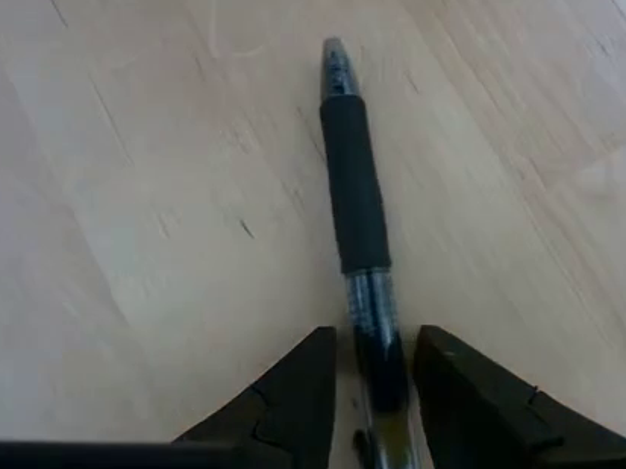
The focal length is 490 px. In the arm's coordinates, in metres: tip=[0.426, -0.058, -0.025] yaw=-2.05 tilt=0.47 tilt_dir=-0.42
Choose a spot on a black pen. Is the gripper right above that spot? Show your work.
Black pen: at (356, 198)
Where the gripper would land: (378, 348)
Error right in the image ~ -0.004 m
Error up in the image ~ 0.028 m
Image right, in the arm's axes = (cos(yaw), sin(yaw)) = (cos(-2.05), sin(-2.05)) = (-0.461, -0.887)
Image up, in the arm's axes = (-sin(yaw), cos(yaw)) = (0.887, -0.461)
Move = error right * image right + error up * image up = -0.004 * (-0.461, -0.887) + 0.028 * (0.887, -0.461) = (0.027, -0.009) m
Target = tip + move = (0.426, -0.058) + (0.027, -0.009) = (0.453, -0.067) m
Distance to move = sqrt(0.027**2 + (-0.009)**2) = 0.028 m
Lined up (within 0.02 m)? 0.028 >= 0.02, so no
